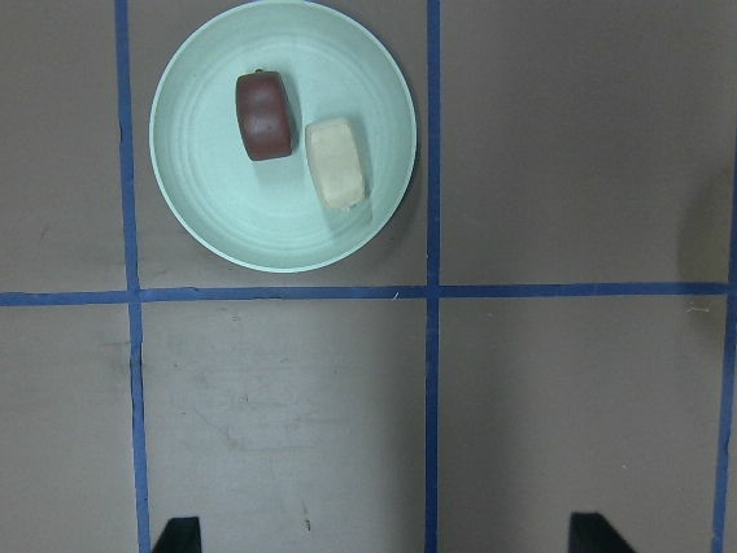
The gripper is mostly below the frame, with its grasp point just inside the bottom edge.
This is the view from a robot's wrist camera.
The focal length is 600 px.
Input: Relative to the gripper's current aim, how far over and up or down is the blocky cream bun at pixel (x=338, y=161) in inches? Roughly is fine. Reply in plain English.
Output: Move the gripper 0 inches to the left and 5 inches up.
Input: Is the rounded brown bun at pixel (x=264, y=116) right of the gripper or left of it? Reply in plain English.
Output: Left, as far as I can tell.
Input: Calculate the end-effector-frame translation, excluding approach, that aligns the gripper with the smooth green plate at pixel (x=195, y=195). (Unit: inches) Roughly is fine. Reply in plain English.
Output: Jog 5 inches to the left and 5 inches up.
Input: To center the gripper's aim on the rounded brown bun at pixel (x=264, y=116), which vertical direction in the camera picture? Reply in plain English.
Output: Shift up.
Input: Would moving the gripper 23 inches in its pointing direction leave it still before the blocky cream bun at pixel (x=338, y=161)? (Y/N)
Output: N
